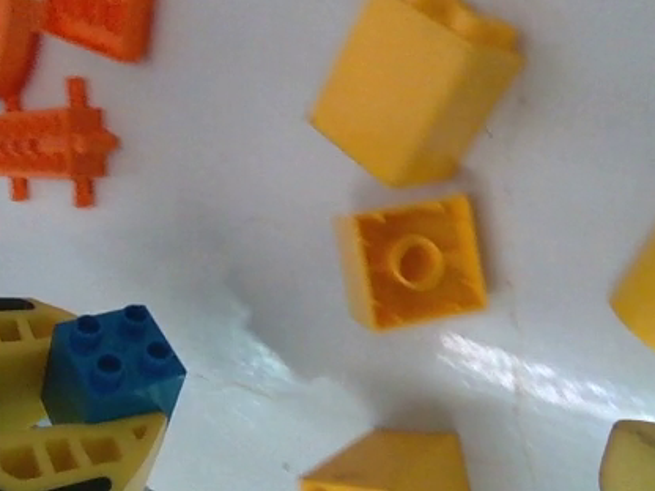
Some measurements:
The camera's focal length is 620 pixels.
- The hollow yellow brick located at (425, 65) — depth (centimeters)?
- around 13.8 centimeters
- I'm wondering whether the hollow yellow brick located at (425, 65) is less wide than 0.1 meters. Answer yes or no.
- yes
